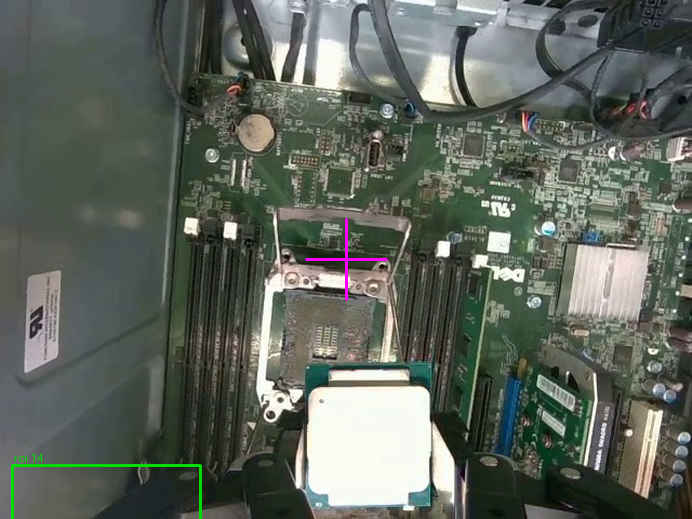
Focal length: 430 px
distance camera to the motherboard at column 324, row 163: 0.244m.
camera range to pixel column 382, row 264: 0.250m.
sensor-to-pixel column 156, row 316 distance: 0.231m.
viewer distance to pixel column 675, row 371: 0.265m.
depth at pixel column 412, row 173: 0.246m.
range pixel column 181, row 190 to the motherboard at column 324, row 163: 0.083m.
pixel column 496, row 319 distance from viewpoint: 0.257m.
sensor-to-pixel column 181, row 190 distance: 0.241m.
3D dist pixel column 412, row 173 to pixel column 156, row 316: 0.163m.
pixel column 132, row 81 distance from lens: 0.175m.
